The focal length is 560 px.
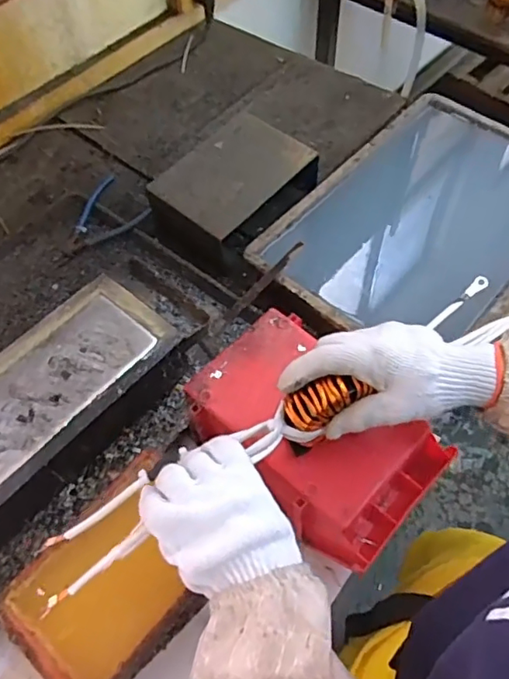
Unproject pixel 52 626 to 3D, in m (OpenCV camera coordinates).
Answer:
(-0.175, 0.250, 0.486)

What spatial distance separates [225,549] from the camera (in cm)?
37.0

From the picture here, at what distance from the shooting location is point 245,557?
0.369 metres

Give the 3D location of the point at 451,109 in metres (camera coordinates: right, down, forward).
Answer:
(0.298, -0.345, 0.836)

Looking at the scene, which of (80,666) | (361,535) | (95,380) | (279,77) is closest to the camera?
(80,666)

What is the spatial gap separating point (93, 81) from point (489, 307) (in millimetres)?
794

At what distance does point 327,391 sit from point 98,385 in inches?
10.59

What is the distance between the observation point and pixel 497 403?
42.7 centimetres

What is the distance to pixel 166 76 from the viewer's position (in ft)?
3.412

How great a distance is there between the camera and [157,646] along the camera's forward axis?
0.525m

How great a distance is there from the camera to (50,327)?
2.059 feet

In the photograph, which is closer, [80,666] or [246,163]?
[80,666]

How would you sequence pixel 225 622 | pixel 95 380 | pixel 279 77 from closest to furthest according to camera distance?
1. pixel 225 622
2. pixel 95 380
3. pixel 279 77

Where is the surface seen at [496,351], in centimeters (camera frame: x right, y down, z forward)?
(19.2, 0.9, 43.9)

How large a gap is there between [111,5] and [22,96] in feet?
0.730

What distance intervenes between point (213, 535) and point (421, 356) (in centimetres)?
20.3

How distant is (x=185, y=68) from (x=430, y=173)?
0.525 meters

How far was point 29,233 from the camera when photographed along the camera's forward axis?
80.8 cm

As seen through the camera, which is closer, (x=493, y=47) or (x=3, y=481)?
(x=3, y=481)

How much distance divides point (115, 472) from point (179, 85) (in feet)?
2.418

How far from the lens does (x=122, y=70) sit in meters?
1.038

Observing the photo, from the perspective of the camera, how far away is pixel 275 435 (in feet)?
1.507
